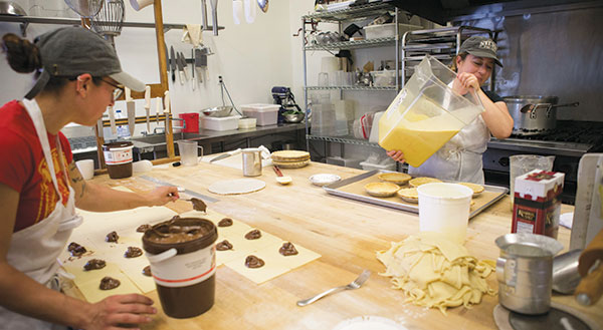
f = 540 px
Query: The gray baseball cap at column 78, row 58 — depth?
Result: 126.1 centimeters.
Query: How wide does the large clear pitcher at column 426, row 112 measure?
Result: 22.8 centimeters.
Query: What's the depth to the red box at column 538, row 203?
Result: 130.1 centimeters.
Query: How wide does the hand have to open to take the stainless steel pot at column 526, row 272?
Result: 11.3 centimeters.
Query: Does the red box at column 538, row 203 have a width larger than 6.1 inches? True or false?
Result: False.
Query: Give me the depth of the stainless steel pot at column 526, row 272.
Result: 107.9 centimeters.
